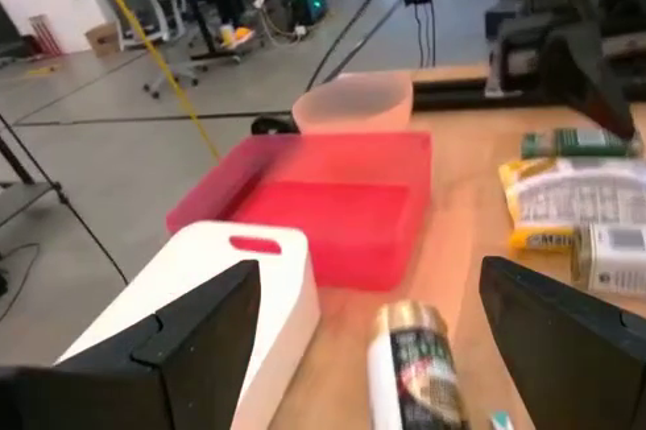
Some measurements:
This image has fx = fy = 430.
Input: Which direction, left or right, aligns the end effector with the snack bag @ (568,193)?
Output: Right
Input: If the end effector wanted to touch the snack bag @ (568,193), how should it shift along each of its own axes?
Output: Right by 20.0 cm / down by 6.8 cm / forward by 25.4 cm
